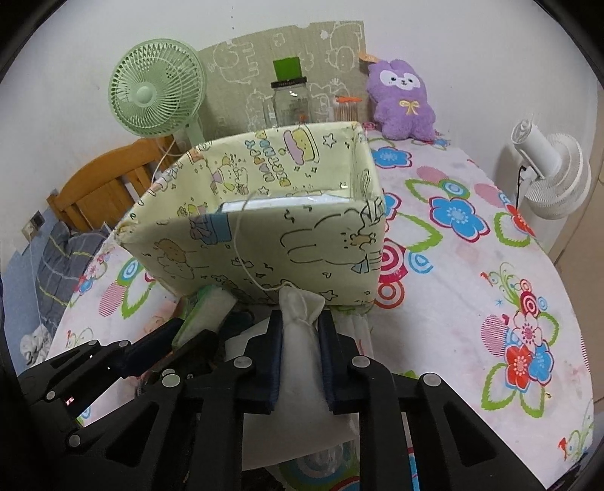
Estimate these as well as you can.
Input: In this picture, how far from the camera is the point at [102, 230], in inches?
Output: That's 28.6 in.
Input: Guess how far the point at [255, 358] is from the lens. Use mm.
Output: About 83 mm.
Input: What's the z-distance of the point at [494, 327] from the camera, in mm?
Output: Depth: 136 mm.
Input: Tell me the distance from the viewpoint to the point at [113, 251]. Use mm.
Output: It's 305 mm away.
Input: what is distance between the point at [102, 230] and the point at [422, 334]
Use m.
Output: roughly 1.125 m
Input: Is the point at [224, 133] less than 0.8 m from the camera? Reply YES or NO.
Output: YES
